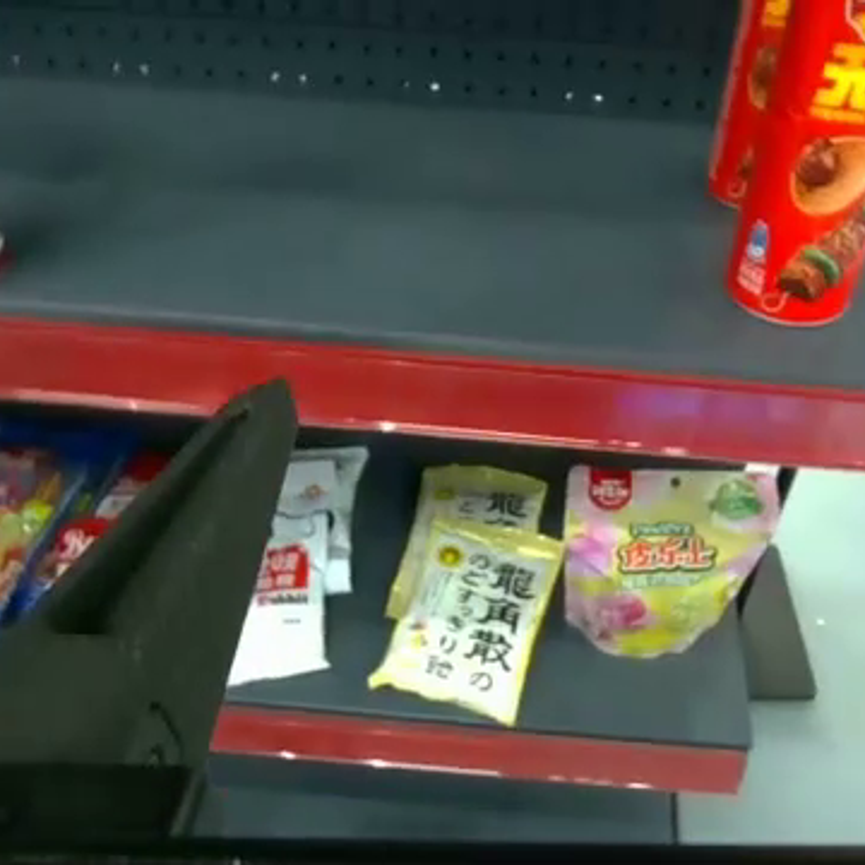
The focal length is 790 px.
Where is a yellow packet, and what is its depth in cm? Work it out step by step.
Location: (464, 637)
Edge pixels: (441, 700), (492, 527)
Apparent span = √((492 - 441)² + (700 - 527)²) = 180 px
True span ≈ 18.3 cm
Depth = focal length × true span / apparent span = 790 × 18.3 / 180 = 80.3 cm
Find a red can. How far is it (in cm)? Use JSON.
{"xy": [863, 46], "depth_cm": 32.2}
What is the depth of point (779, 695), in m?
1.327
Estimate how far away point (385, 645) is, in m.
0.748
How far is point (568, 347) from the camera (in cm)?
38.5
